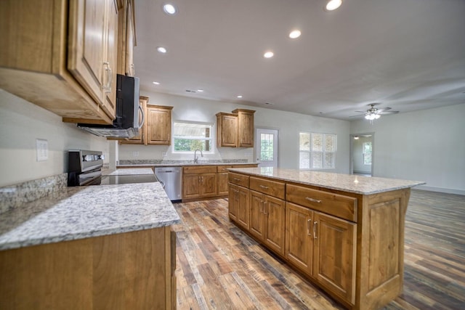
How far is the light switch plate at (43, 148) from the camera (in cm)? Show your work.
Edge pixels: (42, 139), (42, 161)
True size: about 12.4 cm
Size in pixels = 161 - 139 = 22 px
Focal length: about 190 px
Depth = focal length * true size / size in pixels = 190 * 12.4 / 22 = 107.1 cm
